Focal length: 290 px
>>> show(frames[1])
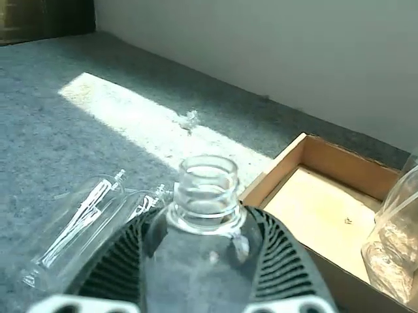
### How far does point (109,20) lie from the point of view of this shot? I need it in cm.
64.8

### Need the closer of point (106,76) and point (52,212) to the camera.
point (52,212)

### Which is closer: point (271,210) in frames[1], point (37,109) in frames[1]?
point (271,210) in frames[1]

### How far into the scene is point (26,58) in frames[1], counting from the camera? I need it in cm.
52.3

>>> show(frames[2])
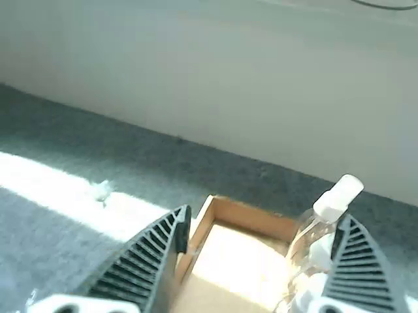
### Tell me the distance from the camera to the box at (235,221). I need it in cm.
36.7

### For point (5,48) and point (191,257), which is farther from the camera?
point (5,48)

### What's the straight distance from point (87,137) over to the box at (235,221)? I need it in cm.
28.9

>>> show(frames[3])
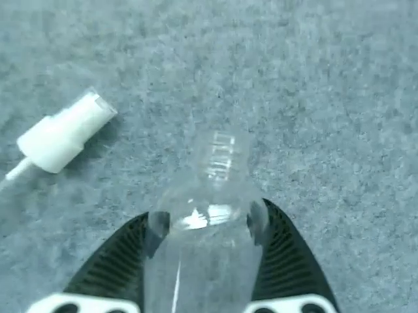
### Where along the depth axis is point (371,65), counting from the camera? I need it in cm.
16.7

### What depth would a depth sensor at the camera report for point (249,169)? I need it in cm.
16.3

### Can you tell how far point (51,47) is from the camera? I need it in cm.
14.5

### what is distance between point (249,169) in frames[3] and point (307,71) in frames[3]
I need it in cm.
6.3

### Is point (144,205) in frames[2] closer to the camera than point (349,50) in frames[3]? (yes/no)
no

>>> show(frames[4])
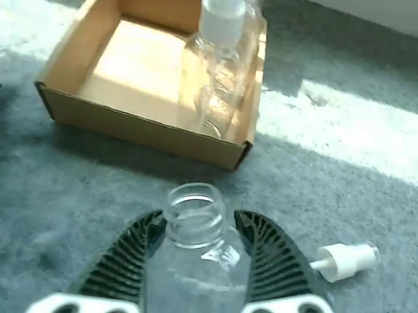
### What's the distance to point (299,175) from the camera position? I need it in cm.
25.1

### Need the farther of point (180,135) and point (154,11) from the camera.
point (154,11)

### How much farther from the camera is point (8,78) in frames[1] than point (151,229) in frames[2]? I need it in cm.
34.8

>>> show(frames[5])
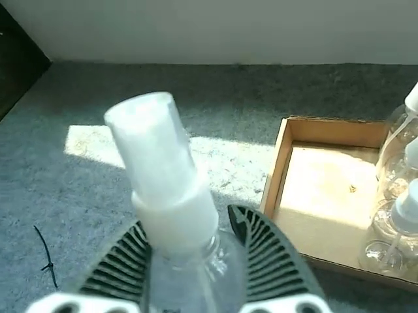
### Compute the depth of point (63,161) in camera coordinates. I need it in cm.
45.6

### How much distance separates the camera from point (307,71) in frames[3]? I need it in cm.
16.3

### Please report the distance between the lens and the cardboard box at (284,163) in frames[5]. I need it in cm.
33.2

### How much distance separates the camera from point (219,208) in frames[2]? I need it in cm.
36.2

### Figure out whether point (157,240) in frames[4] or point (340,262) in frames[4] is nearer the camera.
point (157,240) in frames[4]

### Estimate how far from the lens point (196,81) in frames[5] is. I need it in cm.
47.0

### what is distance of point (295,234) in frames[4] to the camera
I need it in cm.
22.3

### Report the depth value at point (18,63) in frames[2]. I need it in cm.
54.7

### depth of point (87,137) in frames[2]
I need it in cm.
48.8

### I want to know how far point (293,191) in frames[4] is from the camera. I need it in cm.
24.2

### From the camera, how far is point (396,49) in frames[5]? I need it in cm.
38.5

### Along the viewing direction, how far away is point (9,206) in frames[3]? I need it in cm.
14.8

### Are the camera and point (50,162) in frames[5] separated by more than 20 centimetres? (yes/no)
yes

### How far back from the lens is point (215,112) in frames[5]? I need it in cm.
42.3

